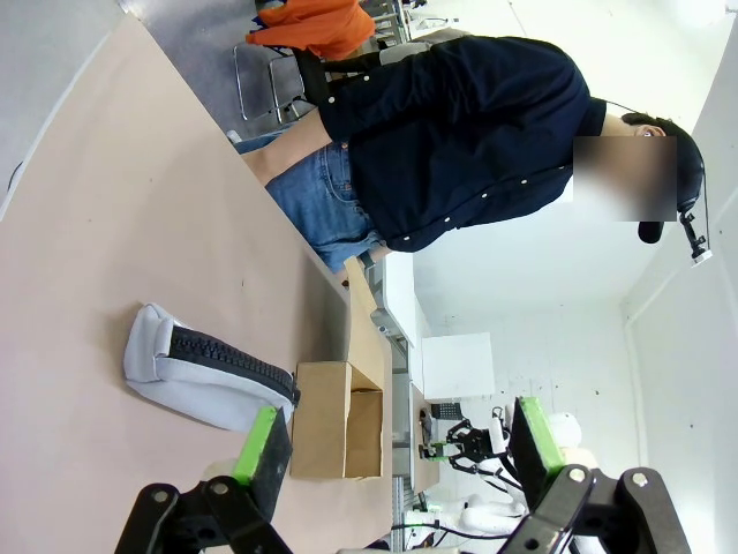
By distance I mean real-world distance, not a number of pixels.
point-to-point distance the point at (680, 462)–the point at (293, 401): 307.6 cm
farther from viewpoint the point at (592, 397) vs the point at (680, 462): the point at (592, 397)
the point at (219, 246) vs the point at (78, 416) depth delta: 22.4 cm
